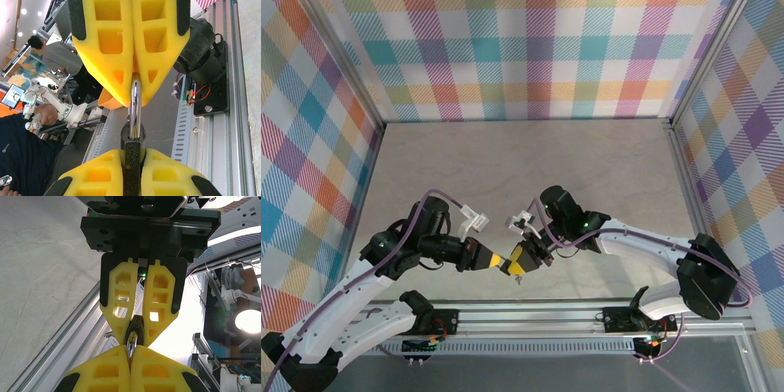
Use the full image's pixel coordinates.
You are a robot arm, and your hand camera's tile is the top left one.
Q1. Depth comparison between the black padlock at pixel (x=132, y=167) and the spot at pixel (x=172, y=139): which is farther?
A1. spot at pixel (x=172, y=139)

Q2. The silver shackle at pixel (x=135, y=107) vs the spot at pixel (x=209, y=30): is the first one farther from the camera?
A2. nope

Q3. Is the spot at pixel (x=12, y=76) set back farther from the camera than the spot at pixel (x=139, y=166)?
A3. yep

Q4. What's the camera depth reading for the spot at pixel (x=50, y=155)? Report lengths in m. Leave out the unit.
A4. 0.932

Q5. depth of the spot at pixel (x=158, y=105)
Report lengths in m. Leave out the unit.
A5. 0.470

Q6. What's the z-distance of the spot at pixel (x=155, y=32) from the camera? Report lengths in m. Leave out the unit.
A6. 0.069

